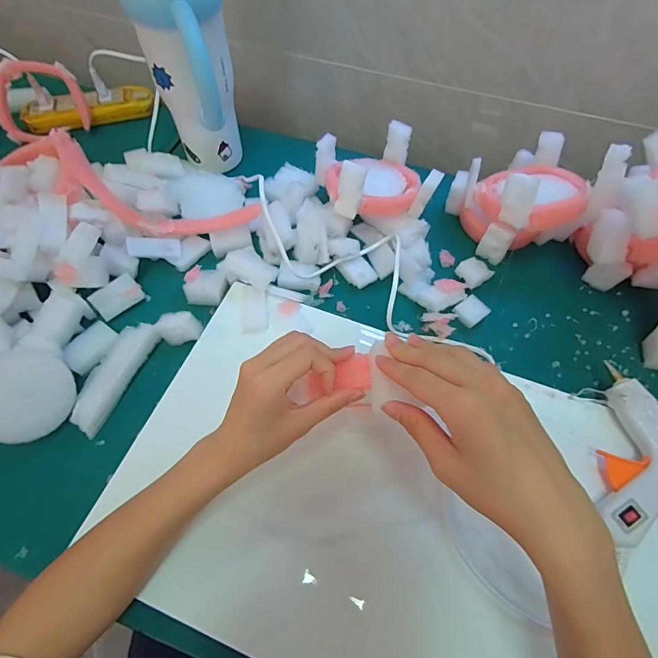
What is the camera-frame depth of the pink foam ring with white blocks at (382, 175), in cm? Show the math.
Edges: (314, 173), (443, 173)
Actual size parallel to the image plane ≈ 15.3 cm
Apparent size = 443 − 314 = 129 px
Focal length ≈ 400 px
Distance from the camera = focal length × actual size / apparent size = 400 × 15.3 / 129 = 47.4 cm
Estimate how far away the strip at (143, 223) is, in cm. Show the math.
Edges: (48, 136), (260, 214)
Actual size parallel to the image plane ≈ 25.6 cm
Apparent size = √((260 − 48)² + (214 − 136)²) = 226 px
Distance from the camera = focal length × actual size / apparent size = 400 × 25.6 / 226 = 45.3 cm
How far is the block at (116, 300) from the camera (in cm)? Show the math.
Edges: (95, 311), (138, 283)
Actual size parallel to the image plane ≈ 5.6 cm
Apparent size = √((138 − 95)² + (311 − 283)²) = 51 px
Distance from the camera = focal length × actual size / apparent size = 400 × 5.6 / 51 = 43.9 cm
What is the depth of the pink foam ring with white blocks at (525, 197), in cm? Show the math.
Edges: (466, 234), (581, 177)
Actual size parallel to the image plane ≈ 15.1 cm
Apparent size = √((581 − 466)² + (234 − 177)²) = 128 px
Distance from the camera = focal length × actual size / apparent size = 400 × 15.1 / 128 = 47.2 cm
